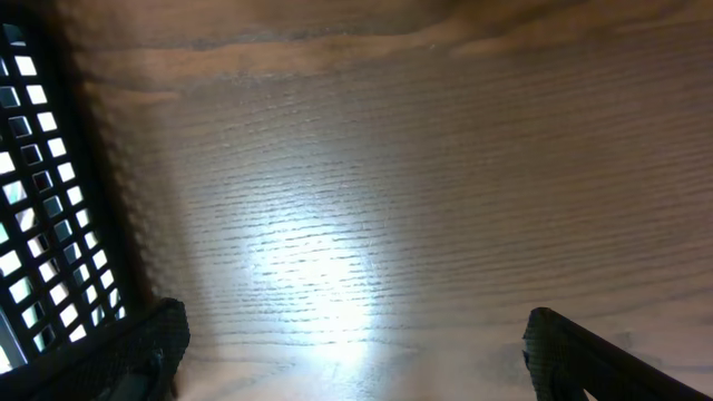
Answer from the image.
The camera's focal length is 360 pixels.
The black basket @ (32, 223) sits 15.6 cm from the gripper's fingertips.
